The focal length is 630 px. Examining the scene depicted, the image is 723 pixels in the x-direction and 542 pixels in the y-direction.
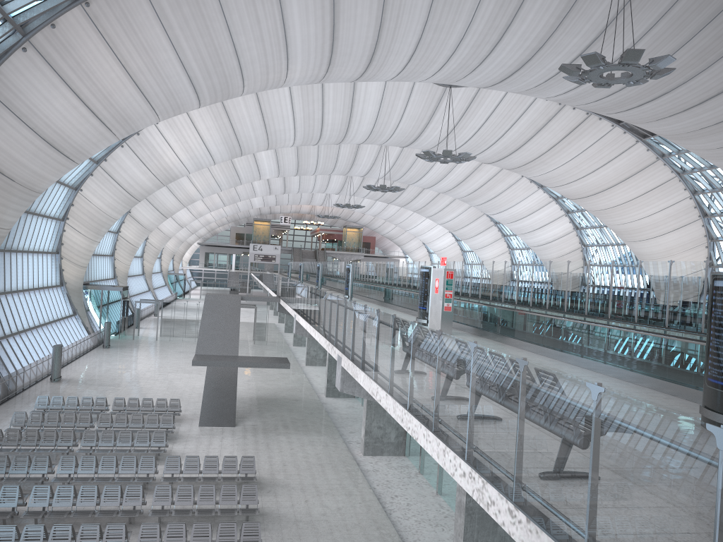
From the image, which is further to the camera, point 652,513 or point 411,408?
point 411,408

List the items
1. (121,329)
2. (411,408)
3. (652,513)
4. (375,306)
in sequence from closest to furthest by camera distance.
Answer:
(652,513)
(411,408)
(375,306)
(121,329)

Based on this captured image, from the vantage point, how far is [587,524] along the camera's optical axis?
3630 mm

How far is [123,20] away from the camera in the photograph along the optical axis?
2259 centimetres

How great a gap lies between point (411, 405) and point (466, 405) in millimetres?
1777

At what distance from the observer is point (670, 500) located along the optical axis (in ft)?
9.74

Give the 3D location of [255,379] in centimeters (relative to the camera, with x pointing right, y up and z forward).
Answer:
(-605, -617, 3566)

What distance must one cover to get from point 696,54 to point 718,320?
26.0 m

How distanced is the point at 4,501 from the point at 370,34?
21596mm

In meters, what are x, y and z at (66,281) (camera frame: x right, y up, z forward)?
(-20.55, -0.71, 43.55)

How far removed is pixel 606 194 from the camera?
50.6 m

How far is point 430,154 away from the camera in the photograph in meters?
40.0

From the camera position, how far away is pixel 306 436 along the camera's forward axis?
2437 cm

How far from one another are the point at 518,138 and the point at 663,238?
51.5 feet

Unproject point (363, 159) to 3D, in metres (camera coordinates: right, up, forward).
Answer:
(0.25, 11.34, 63.43)

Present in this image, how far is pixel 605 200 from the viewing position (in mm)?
51370

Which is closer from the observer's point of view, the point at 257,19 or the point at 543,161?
the point at 257,19

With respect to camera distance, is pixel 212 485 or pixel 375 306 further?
pixel 375 306

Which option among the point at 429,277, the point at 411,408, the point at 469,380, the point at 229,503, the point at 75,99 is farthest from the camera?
the point at 75,99

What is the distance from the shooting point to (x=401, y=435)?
2288 cm

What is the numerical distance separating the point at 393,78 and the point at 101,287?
29.3 meters

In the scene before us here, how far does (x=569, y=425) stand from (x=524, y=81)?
31443 mm

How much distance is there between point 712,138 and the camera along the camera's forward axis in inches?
1360
